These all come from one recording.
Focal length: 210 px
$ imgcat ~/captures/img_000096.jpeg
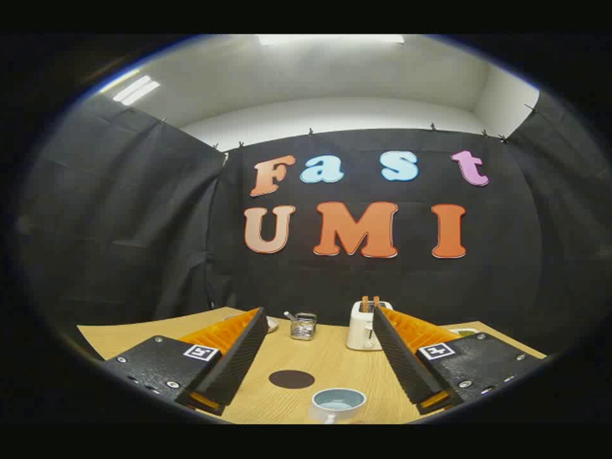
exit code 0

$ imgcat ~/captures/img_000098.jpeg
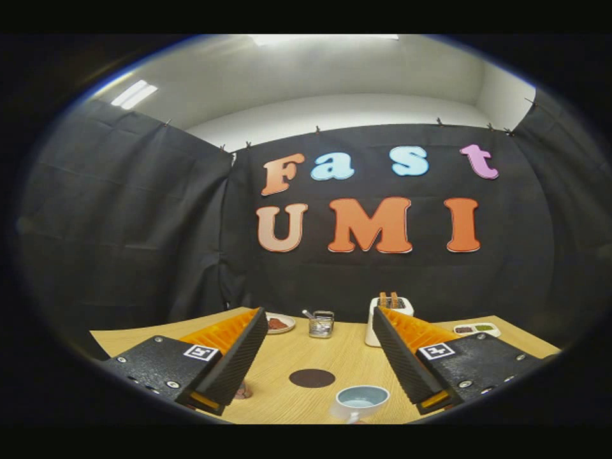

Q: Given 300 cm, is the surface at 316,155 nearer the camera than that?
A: Yes.
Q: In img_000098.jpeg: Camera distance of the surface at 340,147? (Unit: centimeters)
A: 96.4
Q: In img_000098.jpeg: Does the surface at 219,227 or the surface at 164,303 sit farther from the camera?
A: surface at 219,227
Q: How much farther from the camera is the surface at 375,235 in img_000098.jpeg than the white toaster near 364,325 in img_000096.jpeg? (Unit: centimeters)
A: 34.8
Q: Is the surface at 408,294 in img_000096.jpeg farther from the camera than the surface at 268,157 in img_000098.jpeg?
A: No.
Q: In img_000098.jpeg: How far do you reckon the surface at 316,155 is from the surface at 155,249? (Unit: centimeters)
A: 103.7
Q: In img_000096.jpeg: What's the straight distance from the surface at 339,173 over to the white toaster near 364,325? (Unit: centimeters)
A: 74.7
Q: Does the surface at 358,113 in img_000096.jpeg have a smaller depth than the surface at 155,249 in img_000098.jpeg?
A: No.
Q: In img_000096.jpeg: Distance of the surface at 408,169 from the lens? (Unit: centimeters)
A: 79.7
